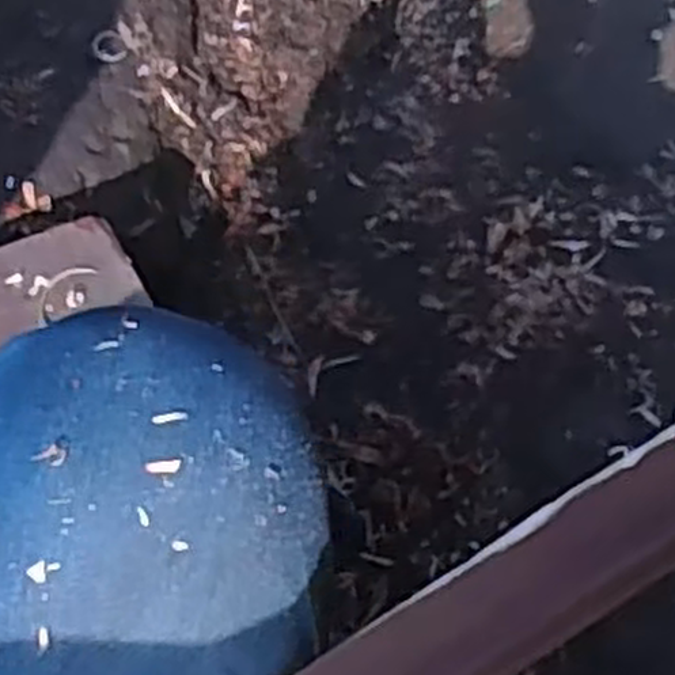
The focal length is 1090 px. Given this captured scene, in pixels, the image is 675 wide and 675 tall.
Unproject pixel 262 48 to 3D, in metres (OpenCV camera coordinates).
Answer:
(-0.075, -0.283, 1.086)

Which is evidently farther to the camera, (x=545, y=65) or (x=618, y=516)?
(x=545, y=65)

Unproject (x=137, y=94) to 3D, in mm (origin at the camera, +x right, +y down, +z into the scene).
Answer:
(-184, -222, 1002)

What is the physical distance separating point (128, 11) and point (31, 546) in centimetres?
82.7

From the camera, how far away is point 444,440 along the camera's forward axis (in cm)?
95.7

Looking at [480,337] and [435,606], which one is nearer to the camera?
[435,606]

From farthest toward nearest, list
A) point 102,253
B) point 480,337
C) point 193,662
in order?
point 480,337, point 102,253, point 193,662

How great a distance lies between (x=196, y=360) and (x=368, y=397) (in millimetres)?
709

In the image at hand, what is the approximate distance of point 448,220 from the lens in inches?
41.17

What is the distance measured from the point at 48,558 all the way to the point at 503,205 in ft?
2.606

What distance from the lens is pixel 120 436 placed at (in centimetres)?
28.5

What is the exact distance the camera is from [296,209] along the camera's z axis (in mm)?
1048

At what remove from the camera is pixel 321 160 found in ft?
3.513

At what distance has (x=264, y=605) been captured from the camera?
0.299 m

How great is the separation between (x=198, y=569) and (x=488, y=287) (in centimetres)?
74.9

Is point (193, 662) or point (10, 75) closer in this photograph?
point (193, 662)

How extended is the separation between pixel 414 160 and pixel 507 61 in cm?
12.7

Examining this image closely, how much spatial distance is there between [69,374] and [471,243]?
0.771 metres

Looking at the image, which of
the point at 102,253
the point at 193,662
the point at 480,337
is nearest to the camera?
the point at 193,662

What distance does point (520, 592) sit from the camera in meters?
0.302

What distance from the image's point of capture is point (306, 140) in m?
1.074

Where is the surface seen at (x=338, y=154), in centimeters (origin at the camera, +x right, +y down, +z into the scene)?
(0.0, -17.9, 108.2)

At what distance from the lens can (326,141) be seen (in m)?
1.081
